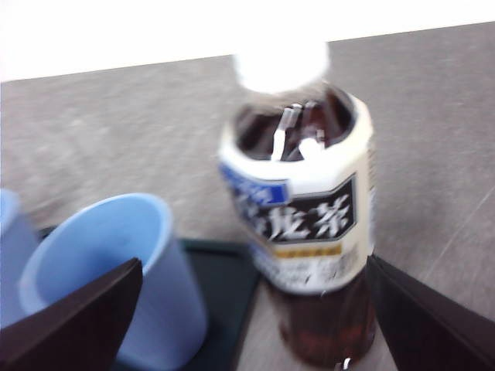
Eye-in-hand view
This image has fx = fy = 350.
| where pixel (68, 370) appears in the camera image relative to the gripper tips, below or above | below |
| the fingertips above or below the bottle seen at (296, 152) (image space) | below |
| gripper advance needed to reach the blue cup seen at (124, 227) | 4 inches |
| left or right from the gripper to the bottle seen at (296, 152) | right |
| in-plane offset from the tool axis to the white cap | right by 0 inches, up by 3 inches |
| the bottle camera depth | 5 inches |
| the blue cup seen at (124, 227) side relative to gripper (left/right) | left |
